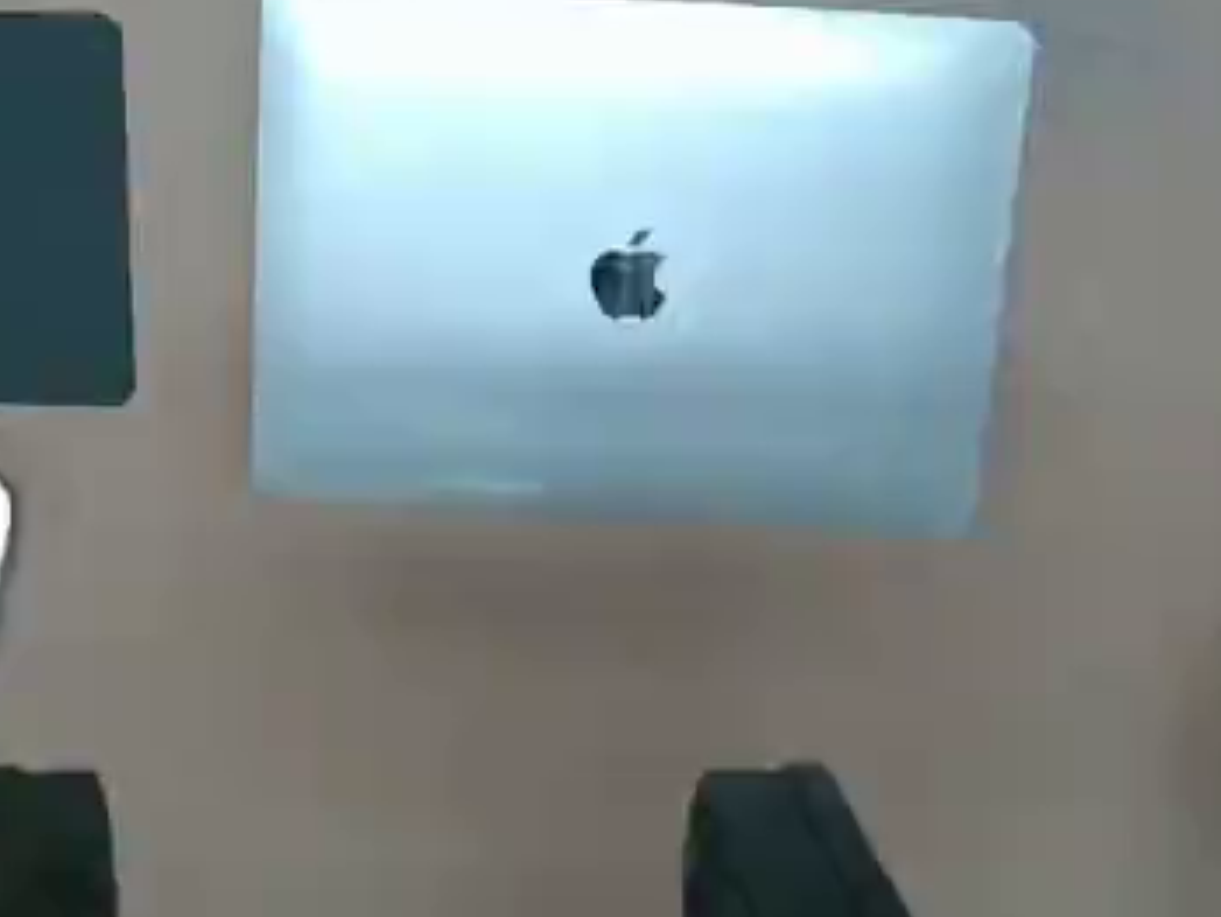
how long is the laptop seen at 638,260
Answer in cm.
30.5 centimeters
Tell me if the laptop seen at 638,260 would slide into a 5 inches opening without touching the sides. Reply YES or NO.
NO
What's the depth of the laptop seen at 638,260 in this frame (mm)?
553 millimeters
